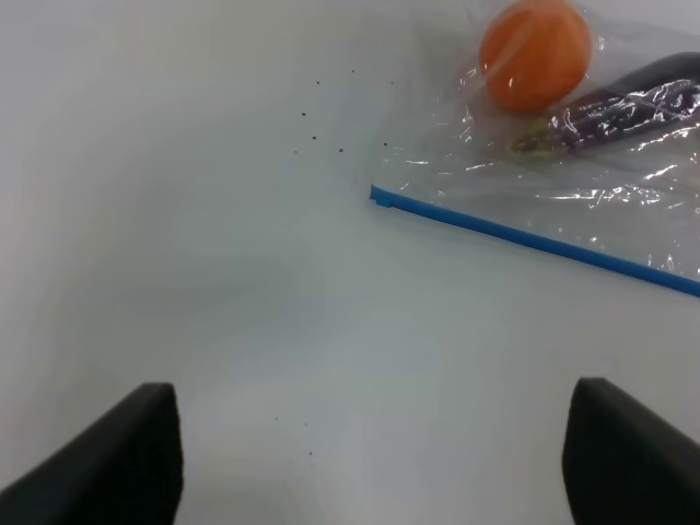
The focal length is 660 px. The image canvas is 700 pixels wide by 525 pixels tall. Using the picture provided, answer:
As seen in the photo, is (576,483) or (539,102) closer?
(576,483)

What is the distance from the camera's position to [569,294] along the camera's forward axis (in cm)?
37.2

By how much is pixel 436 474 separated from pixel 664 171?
9.29 inches

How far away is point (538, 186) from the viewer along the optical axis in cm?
40.8

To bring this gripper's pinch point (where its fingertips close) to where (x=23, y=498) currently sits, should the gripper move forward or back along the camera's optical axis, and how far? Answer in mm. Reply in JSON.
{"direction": "back", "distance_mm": 39}

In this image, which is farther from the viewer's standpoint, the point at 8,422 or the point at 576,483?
the point at 8,422

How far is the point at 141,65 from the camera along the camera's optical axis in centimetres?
45.7

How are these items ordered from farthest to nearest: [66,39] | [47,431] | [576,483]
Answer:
[66,39] > [47,431] > [576,483]

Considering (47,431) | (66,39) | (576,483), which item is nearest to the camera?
(576,483)

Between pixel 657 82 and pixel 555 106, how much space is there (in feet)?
0.22

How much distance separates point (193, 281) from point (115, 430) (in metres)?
0.29

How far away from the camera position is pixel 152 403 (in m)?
0.11

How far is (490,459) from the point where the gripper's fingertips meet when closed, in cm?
21.5

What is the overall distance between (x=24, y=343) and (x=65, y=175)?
111mm

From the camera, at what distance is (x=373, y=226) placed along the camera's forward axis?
0.40m

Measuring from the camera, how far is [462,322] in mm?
363

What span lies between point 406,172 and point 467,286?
0.09 metres

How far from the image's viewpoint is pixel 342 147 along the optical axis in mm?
426

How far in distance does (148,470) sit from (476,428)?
0.24 metres

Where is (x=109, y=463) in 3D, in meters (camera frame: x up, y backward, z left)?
(-0.028, -0.094, 0.035)

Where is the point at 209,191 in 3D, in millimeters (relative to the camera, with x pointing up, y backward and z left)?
(46, -409, 90)

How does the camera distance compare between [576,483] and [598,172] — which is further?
[598,172]

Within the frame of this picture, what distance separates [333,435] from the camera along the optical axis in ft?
1.07

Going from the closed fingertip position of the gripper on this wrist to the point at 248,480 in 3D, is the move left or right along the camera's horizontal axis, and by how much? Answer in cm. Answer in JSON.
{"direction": "left", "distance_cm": 5.4}

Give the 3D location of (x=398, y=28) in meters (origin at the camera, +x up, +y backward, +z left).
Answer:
(0.168, -0.471, -0.030)

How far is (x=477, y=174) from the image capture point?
413 millimetres

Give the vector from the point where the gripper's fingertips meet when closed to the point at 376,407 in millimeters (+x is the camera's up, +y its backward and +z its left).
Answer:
(-41, -212, -7)
